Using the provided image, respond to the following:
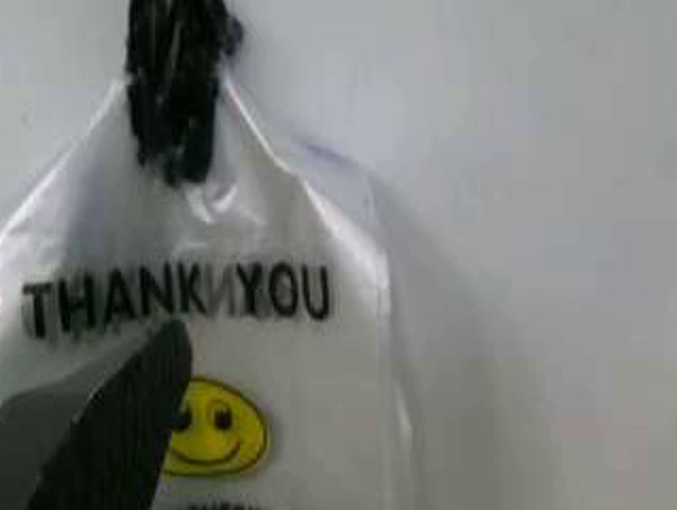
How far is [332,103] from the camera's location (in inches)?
20.96

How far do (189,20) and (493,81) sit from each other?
0.221 meters

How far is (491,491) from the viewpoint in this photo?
56.3 centimetres

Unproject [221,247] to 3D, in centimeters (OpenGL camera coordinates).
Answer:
(-8.4, 0.3, -51.8)

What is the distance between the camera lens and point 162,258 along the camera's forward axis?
534mm

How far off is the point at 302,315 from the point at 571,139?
0.754ft

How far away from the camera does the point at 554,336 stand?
0.543 metres

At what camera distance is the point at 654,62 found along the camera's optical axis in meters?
0.512

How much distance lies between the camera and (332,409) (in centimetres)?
49.1

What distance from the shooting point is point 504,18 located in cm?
51.6

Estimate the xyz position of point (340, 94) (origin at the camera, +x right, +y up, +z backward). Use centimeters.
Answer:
(0.3, 9.0, -53.1)

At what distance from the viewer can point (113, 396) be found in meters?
0.100

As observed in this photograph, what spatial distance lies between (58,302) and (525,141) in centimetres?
35.2

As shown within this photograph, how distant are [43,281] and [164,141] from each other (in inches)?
4.34
